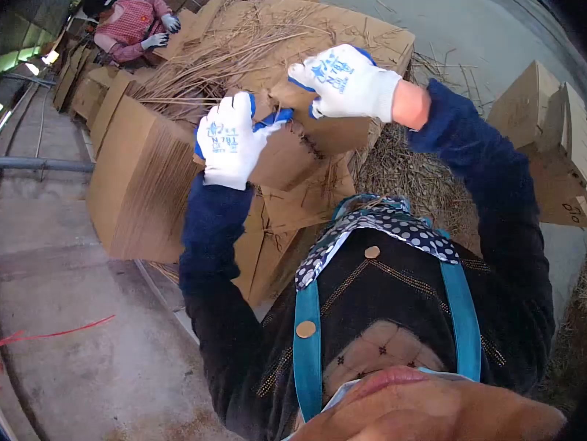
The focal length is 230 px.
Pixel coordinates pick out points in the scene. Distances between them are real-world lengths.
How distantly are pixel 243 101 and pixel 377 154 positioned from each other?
3.621ft

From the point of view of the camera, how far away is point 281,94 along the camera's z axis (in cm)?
25.2

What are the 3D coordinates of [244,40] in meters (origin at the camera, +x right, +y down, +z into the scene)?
(-0.190, -0.762, 0.711)

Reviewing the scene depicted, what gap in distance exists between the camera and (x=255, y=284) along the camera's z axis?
2.403 feet

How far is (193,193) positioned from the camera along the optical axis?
0.294 metres

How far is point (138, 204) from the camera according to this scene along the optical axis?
61.1cm

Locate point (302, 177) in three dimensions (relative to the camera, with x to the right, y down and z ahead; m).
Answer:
(0.025, -0.112, 0.590)

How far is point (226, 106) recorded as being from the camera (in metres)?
0.249

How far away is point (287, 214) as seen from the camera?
0.662 m

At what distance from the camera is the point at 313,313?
0.754 feet

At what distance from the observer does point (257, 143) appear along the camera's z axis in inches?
11.18

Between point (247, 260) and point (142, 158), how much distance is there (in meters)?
0.472

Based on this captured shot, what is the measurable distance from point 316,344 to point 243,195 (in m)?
0.220

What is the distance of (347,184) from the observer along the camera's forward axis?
2.002 feet

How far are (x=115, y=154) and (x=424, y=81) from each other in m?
1.581

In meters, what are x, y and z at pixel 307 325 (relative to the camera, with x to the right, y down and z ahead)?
(0.016, 0.108, 0.216)
